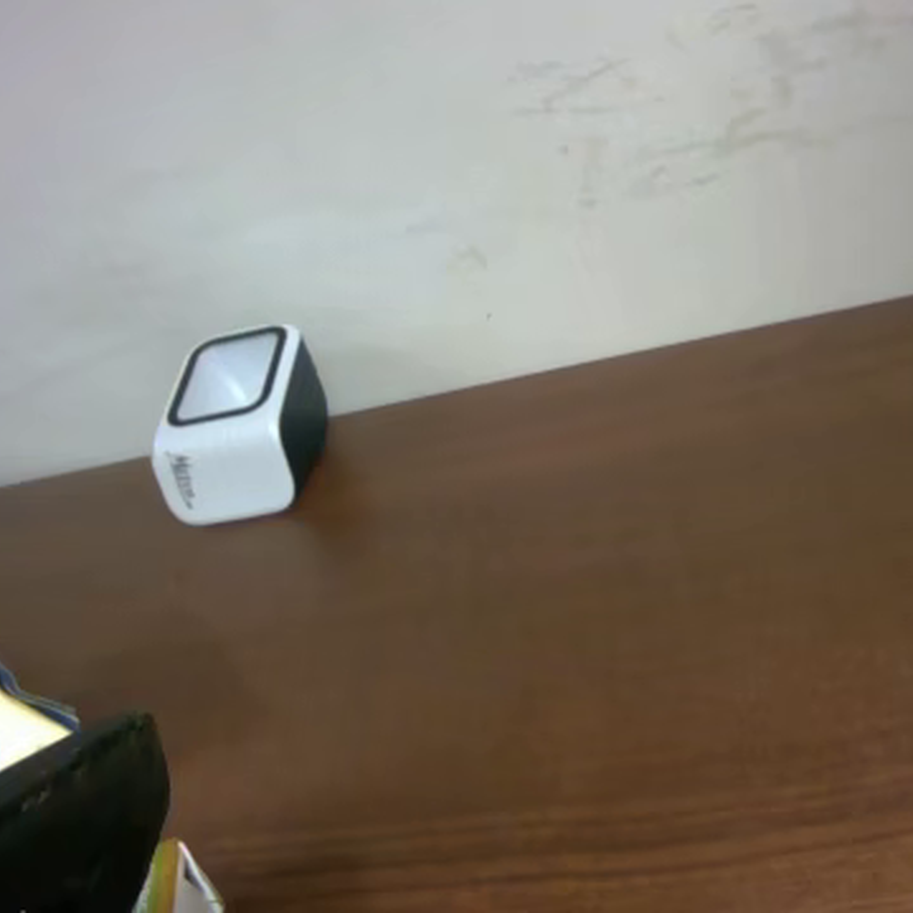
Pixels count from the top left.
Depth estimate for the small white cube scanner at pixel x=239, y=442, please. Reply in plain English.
The small white cube scanner at pixel x=239, y=442 sits about 0.511 meters away.

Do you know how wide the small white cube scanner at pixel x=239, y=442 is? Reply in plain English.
Around 0.115 meters, I'd say.

